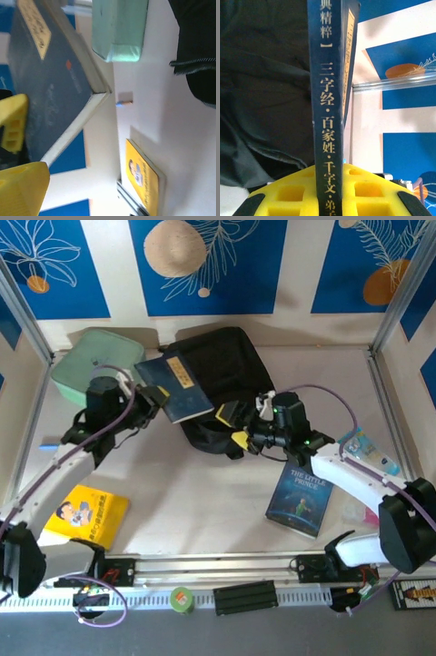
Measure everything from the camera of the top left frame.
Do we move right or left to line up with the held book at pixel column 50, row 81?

left

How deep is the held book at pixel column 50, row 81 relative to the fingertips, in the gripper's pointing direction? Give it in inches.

2.9 inches

